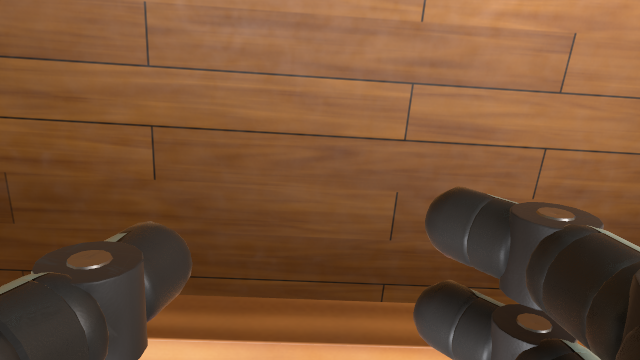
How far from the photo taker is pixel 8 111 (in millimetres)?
1094

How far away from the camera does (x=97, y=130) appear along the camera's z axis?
44.03 inches

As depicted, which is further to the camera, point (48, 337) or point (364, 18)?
point (364, 18)

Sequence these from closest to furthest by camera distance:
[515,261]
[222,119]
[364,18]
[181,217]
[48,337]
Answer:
[48,337] → [515,261] → [364,18] → [222,119] → [181,217]

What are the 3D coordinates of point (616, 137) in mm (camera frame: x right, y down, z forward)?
(687, -98, 1176)

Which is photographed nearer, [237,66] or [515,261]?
[515,261]

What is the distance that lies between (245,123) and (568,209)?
103.1 cm

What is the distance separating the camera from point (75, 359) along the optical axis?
102mm

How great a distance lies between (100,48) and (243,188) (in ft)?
1.39

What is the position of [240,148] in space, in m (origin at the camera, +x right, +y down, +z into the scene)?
(-0.180, -0.071, 1.148)

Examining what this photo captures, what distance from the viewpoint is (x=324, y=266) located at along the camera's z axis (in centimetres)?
127.8

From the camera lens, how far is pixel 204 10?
103.1 cm

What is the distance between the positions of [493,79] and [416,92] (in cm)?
17.0

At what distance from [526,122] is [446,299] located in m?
1.11

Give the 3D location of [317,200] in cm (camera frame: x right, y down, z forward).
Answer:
(-0.6, 4.9, 120.6)

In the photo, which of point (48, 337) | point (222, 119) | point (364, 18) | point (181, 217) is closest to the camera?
point (48, 337)

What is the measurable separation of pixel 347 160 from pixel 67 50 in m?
0.64

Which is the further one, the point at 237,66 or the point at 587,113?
the point at 587,113

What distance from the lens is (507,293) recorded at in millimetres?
127

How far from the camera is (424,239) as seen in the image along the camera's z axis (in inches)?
49.60

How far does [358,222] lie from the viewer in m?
1.23

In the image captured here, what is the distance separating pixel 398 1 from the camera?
1.04 m

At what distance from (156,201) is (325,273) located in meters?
0.45
